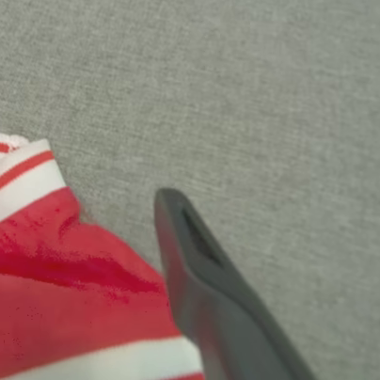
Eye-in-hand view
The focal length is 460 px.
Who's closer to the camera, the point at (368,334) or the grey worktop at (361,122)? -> The point at (368,334) is in front.
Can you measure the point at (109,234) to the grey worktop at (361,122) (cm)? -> About 10.0 cm.
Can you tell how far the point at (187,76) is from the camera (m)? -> About 0.172 m.
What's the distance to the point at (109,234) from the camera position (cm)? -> Roughly 13.0 cm.
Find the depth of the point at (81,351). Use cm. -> Around 11.4 cm.
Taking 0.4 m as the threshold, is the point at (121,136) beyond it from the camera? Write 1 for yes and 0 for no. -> 0
